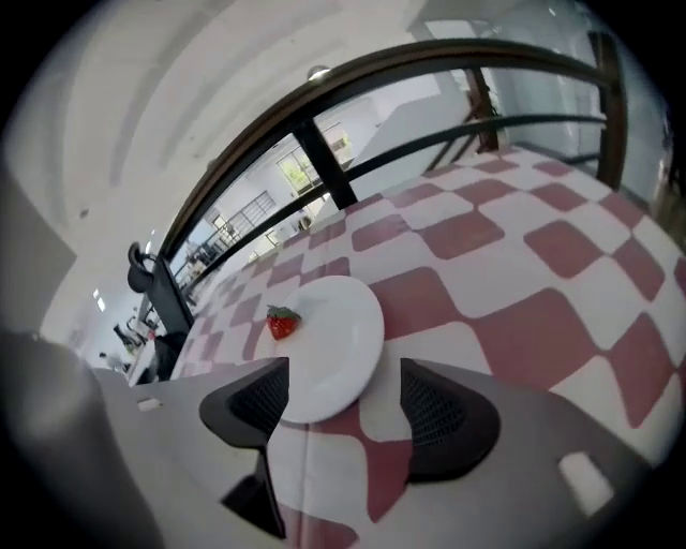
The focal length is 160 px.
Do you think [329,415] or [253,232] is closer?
[329,415]

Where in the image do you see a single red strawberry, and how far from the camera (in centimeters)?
[282, 321], 18.1 centimeters

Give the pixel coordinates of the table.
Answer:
(516, 280)

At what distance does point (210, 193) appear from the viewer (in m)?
0.35

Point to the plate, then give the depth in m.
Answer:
(328, 344), 0.148 m

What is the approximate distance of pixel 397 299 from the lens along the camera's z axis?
145mm

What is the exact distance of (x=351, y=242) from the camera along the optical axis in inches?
9.57

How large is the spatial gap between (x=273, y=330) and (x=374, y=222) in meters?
0.21

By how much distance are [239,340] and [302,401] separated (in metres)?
0.17

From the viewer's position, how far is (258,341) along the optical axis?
199 mm

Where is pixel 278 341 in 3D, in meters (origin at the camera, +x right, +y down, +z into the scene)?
(-0.081, 0.078, 0.182)

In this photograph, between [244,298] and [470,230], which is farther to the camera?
[244,298]

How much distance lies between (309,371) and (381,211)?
0.26m

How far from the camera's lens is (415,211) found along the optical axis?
217mm

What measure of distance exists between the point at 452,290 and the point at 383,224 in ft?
0.49

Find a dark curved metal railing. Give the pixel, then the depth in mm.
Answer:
[321,161], 338 mm

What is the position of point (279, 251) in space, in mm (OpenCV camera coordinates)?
(-158, -65, 374)

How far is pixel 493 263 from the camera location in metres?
0.12

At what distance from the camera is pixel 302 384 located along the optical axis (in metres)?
0.13

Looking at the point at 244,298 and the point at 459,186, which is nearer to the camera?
the point at 459,186

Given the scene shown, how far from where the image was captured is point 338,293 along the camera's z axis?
0.18 m
